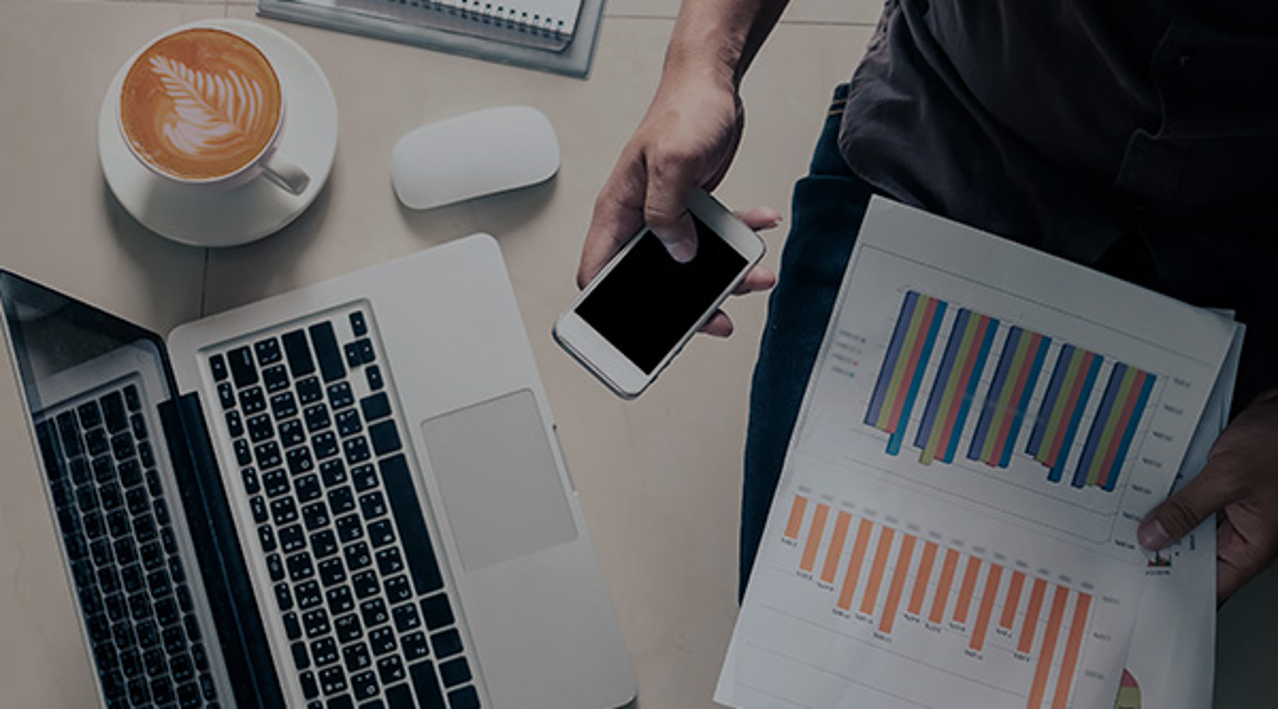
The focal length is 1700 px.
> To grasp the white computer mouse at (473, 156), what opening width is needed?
About 2.1 inches.
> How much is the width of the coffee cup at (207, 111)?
About 3.9 inches.
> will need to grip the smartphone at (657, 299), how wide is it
About 2.5 inches.
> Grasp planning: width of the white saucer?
About 5.7 inches.
